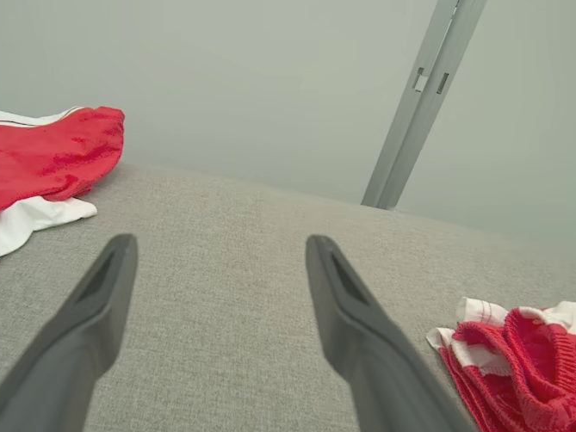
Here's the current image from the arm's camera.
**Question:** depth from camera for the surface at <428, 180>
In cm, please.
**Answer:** 79 centimeters.

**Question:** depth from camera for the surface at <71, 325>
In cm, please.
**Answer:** 7 centimeters.

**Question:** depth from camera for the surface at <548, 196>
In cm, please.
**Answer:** 83 centimeters.

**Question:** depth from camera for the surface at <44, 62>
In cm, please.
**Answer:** 62 centimeters.

